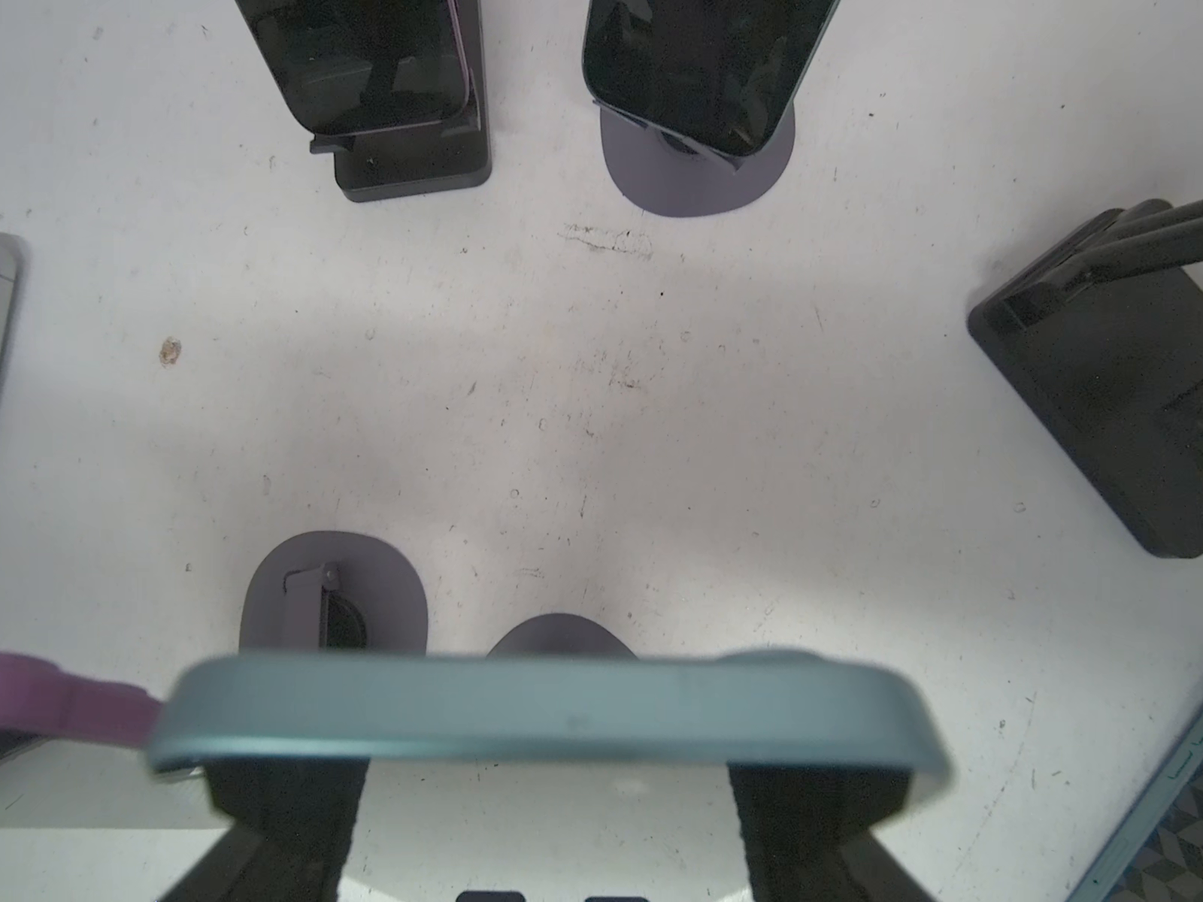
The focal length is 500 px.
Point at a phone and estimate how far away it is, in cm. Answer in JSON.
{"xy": [368, 61], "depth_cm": 17.4}
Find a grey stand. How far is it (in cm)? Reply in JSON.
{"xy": [674, 180], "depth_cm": 21.8}
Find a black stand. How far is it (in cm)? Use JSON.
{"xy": [428, 158], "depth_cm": 21.6}
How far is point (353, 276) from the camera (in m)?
0.23
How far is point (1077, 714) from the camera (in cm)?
18.6
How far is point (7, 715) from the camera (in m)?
0.07
